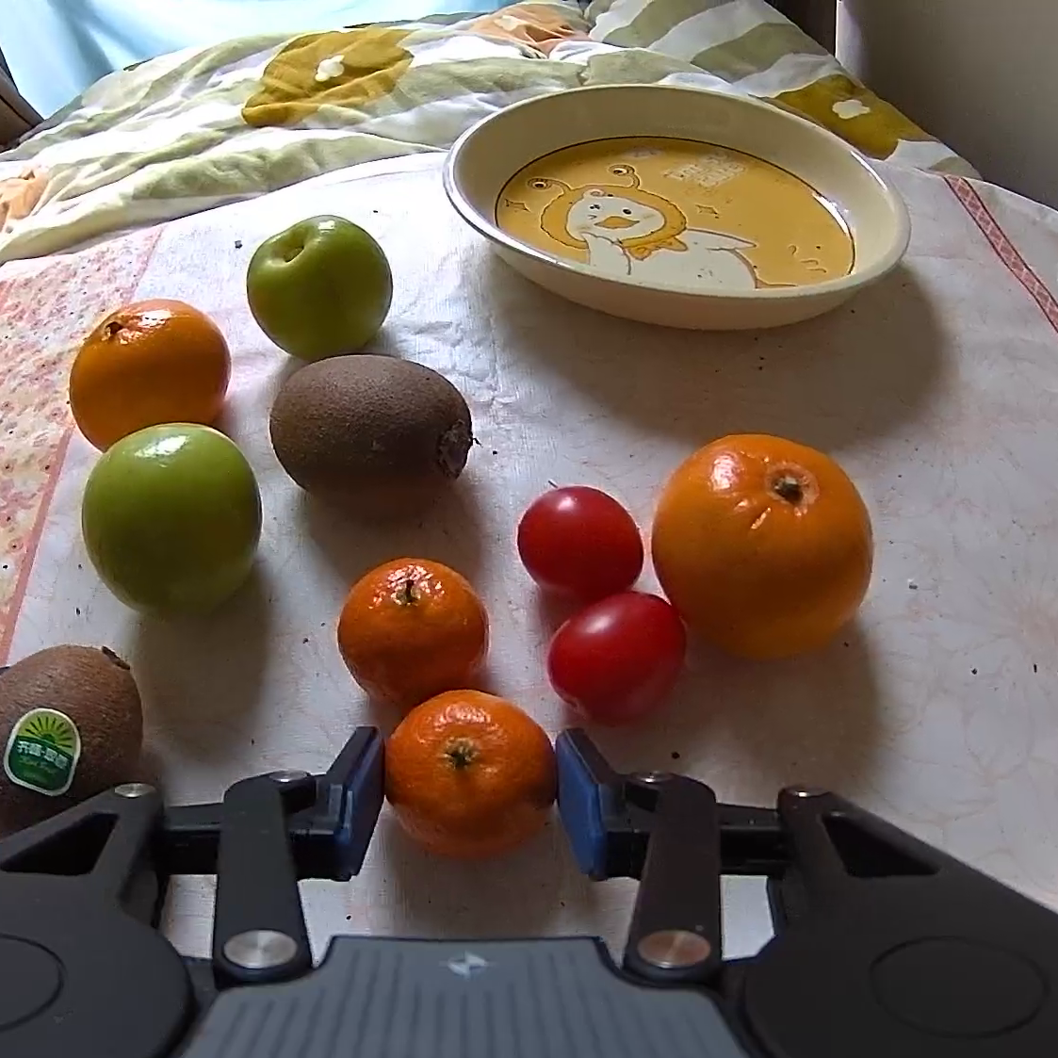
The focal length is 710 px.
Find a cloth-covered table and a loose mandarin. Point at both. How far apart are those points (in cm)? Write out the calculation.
Cloth-covered table: at (1020, 585), depth ~ 17.3 cm
Loose mandarin: at (413, 629), depth ~ 16.4 cm
Offset across the image ~ 19.1 cm
Depth offset = 17.3 - 16.4 = 0.9 cm
Total distance = sqrt(offset across the image**2 + depth offset**2) = sqrt(19.1**2 + 0.9**2) = 19.1 cm
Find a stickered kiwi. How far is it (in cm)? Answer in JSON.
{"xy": [45, 740], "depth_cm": 14.2}
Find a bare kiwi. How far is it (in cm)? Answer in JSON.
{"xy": [372, 425], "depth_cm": 19.0}
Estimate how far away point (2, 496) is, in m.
0.247
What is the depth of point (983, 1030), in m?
0.036
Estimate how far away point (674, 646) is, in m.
0.163
